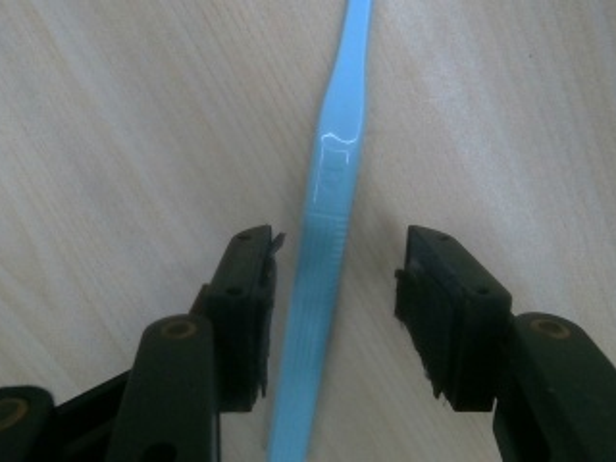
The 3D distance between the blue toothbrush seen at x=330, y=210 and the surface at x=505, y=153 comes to 4.9 cm.
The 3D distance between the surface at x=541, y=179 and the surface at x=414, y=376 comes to 6.9 cm.
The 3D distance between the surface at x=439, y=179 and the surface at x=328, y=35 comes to 4.8 cm.
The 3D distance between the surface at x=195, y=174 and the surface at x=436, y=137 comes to 6.7 cm.
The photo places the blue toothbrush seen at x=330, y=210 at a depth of 11.4 cm.
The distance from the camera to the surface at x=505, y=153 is 11.2 cm.
